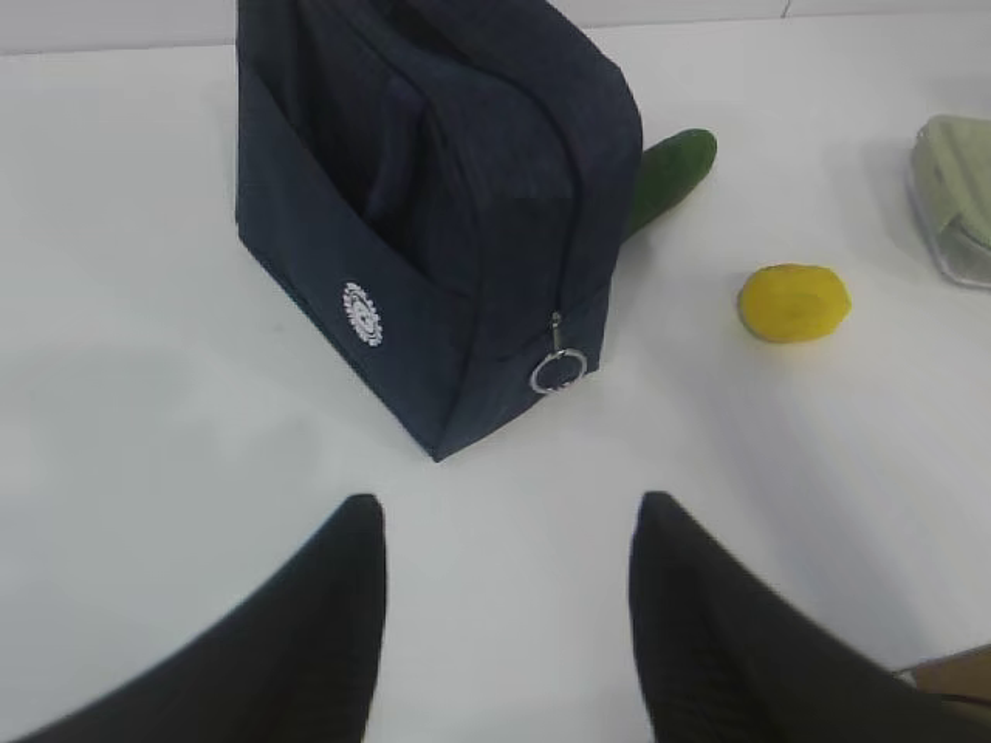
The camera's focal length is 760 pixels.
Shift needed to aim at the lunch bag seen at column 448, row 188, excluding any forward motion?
19 mm to the left and 37 mm up in the gripper frame.
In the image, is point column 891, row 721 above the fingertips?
No.
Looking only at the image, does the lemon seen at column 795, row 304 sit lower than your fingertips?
No.
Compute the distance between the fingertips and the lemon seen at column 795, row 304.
It measures 328 mm.
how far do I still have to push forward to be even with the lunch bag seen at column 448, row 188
Around 138 mm forward.
